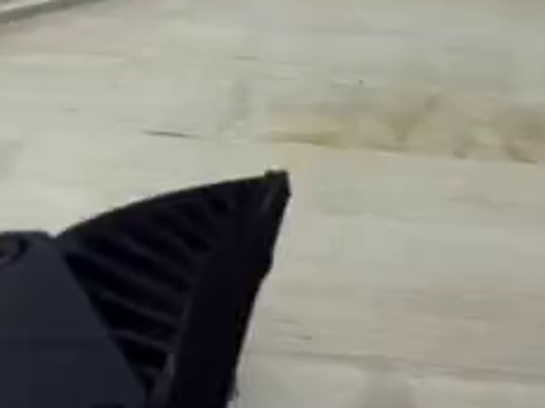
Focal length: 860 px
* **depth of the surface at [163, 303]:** 14.7 cm
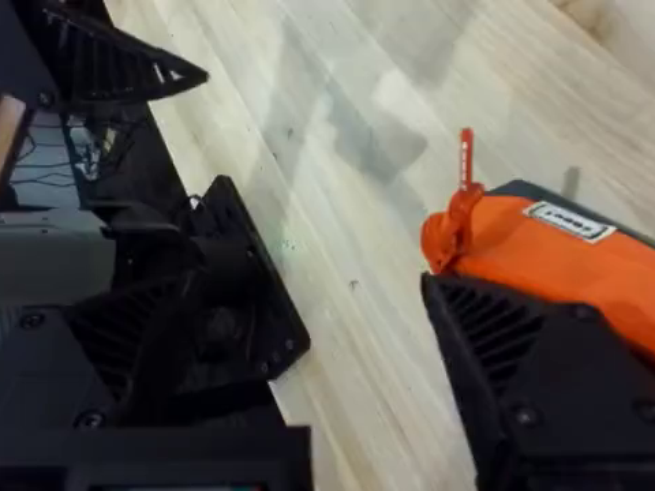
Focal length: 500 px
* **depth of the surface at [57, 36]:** 20.8 cm
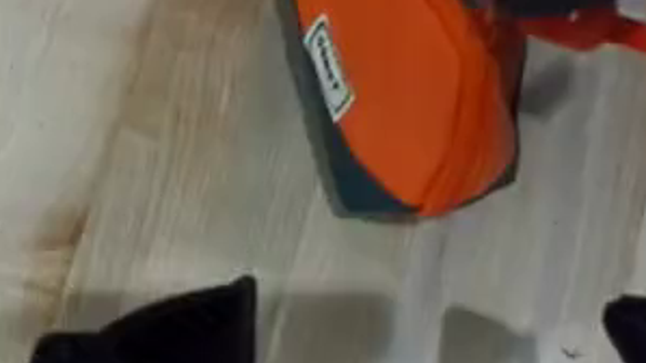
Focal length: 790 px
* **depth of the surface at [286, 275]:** 34.4 cm
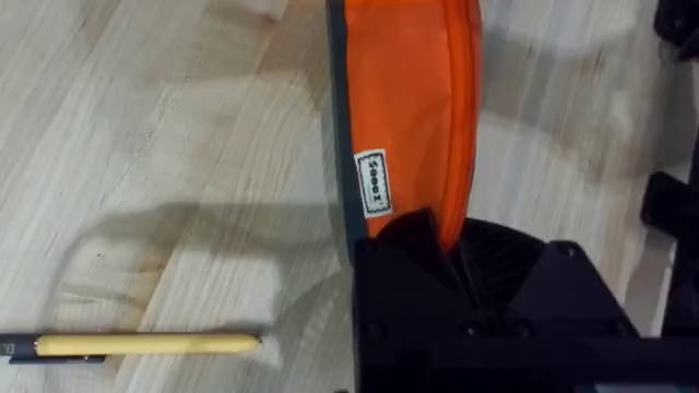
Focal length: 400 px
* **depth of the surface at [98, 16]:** 24.5 cm
